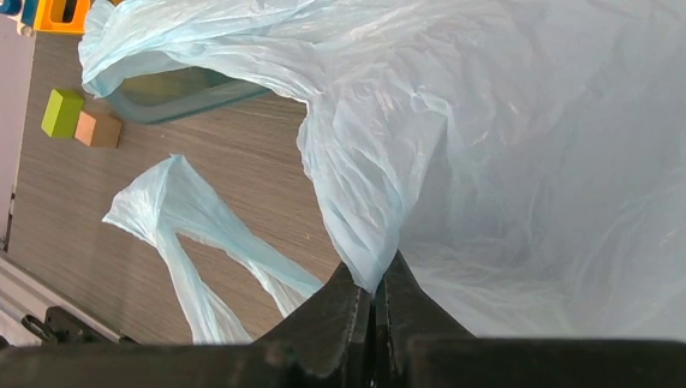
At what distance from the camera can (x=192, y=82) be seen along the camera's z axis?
479 millimetres

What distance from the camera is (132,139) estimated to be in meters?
0.559

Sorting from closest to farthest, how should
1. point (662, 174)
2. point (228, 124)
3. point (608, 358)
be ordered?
point (608, 358) < point (662, 174) < point (228, 124)

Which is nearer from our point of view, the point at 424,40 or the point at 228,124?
the point at 424,40

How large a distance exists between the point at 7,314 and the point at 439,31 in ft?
2.420

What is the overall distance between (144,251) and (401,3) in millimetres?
448

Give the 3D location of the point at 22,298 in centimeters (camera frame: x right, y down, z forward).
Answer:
(-40.5, 13.2, 68.6)

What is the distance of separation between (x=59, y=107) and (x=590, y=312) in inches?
22.53

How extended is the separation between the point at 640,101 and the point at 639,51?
0.025 m

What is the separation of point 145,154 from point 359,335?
0.507m

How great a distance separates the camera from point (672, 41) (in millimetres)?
230

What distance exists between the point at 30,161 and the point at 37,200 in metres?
0.051

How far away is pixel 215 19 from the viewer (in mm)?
193

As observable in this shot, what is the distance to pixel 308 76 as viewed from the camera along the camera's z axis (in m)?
0.170

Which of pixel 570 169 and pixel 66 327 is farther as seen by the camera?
pixel 66 327

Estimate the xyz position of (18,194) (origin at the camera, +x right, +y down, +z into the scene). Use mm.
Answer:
(-412, 0, 693)

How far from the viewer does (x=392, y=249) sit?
0.126 metres

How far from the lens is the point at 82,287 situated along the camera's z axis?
61.4 cm

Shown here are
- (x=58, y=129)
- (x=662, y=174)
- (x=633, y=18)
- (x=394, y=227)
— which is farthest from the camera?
(x=58, y=129)

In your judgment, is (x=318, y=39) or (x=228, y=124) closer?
(x=318, y=39)

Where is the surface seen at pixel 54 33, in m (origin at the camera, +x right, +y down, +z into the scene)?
(-0.320, -0.179, 0.602)

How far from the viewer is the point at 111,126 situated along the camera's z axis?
56.1 cm

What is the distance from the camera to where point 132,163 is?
0.559 m
